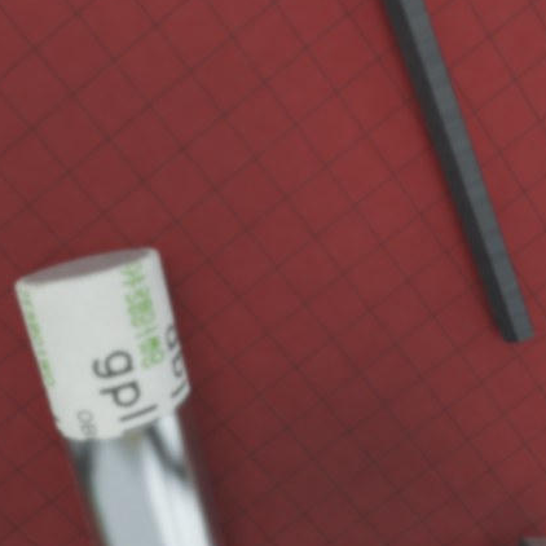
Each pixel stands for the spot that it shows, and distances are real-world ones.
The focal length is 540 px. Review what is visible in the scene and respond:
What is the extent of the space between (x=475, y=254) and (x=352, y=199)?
0.077ft

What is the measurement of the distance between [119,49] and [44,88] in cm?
1.3

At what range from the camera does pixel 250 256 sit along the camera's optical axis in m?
0.094

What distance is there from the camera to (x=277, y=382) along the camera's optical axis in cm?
10.0

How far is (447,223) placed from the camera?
98 millimetres

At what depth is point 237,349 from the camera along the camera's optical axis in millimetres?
97

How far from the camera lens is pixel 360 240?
97mm

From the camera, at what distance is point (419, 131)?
9.4cm

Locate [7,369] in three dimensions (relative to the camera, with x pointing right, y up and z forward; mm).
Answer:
(-46, -17, 92)

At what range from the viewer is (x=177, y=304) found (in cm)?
9.4

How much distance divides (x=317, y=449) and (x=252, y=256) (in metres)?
0.040

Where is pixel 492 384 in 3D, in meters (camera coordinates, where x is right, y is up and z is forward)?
(0.042, -0.021, 0.106)

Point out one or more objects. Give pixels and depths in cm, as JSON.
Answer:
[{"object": "battery", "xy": [133, 447], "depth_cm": 7.6}]

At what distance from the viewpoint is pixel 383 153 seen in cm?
9.4

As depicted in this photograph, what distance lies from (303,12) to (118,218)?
0.045 metres
